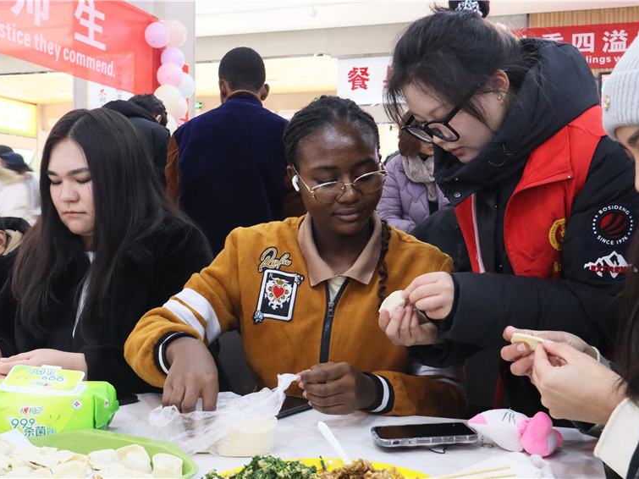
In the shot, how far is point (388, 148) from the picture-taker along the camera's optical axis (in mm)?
8273

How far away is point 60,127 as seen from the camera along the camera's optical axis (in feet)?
5.83

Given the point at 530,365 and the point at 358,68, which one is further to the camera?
the point at 358,68

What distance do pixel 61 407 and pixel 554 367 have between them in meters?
0.84

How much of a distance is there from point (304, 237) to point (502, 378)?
59 centimetres

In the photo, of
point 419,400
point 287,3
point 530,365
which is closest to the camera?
point 530,365

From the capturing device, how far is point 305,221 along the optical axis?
166cm

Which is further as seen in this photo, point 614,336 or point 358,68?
point 358,68

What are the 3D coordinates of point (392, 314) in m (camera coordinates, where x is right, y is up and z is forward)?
(0.15, -0.15, 1.26)

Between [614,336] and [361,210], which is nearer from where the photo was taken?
[614,336]

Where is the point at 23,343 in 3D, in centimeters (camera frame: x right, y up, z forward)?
(-82, -29, 173)

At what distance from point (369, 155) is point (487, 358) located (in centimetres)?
56

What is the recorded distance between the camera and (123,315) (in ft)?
5.48

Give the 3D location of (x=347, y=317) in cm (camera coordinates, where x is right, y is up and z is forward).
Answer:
(7, -19, 152)

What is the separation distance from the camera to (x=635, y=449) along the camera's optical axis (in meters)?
0.85

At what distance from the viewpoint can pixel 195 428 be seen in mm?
1107

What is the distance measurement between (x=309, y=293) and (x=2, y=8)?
2.34 m

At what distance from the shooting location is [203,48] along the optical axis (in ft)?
26.4

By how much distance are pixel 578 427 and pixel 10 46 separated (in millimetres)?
2975

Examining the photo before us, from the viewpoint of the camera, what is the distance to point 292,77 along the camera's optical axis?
9474mm

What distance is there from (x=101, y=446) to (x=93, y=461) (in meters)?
0.08

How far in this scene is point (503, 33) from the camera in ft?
4.49

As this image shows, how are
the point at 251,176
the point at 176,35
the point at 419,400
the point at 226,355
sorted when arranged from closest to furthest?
the point at 419,400, the point at 226,355, the point at 251,176, the point at 176,35
